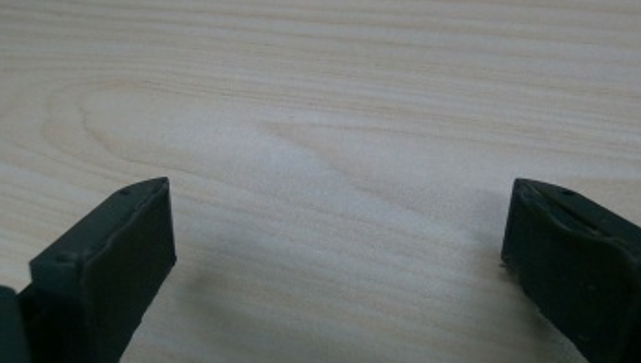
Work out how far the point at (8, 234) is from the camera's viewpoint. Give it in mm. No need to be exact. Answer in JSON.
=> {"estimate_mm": 115}
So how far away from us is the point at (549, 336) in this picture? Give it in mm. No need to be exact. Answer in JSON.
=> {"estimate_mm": 96}
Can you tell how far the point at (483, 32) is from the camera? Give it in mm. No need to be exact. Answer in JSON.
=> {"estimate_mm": 143}
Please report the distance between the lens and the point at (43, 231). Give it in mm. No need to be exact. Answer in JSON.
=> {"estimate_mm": 115}
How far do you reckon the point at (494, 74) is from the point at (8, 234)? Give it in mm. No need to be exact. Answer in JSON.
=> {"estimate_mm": 161}
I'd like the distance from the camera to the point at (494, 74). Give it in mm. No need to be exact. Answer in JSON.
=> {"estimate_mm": 134}
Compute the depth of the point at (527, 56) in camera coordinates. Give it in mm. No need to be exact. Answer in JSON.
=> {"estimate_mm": 137}
